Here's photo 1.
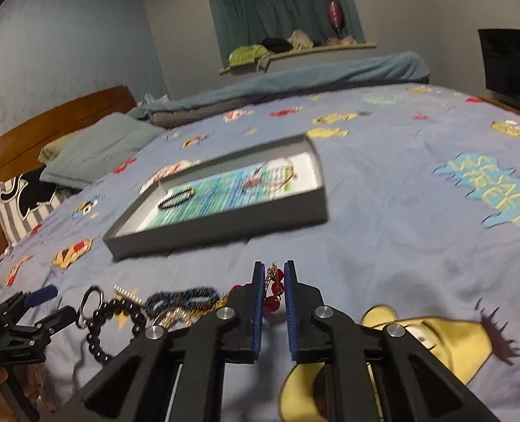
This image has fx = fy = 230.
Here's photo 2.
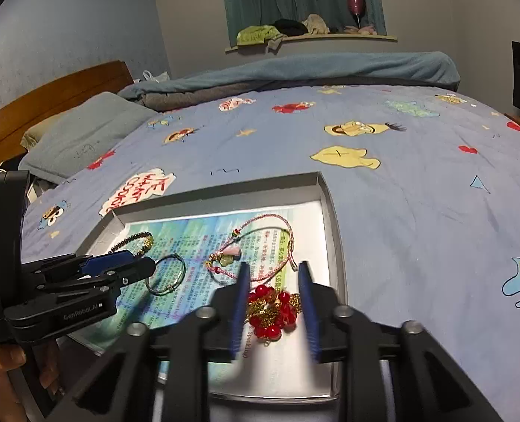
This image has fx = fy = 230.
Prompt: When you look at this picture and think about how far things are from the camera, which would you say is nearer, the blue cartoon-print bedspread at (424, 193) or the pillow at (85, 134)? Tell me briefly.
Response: I'd say the blue cartoon-print bedspread.

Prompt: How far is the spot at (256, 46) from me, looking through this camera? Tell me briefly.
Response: It's roughly 68.9 inches from the lens.

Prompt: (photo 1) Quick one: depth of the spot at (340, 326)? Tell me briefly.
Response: I'd estimate 2.5 inches.

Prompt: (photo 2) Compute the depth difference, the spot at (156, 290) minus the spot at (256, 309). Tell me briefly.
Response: The spot at (156, 290) sits 1.7 inches further back.

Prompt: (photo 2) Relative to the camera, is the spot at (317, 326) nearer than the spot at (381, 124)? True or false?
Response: True.

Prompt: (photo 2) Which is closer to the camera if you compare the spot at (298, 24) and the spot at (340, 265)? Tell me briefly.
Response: Looks like the spot at (340, 265).

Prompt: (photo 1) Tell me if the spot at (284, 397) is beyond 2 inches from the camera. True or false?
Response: True.

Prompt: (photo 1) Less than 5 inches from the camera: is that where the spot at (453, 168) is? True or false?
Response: False.

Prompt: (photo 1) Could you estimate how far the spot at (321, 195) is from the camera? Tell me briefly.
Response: Maybe 7.6 inches.

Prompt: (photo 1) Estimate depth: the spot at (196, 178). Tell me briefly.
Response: About 15.9 inches.

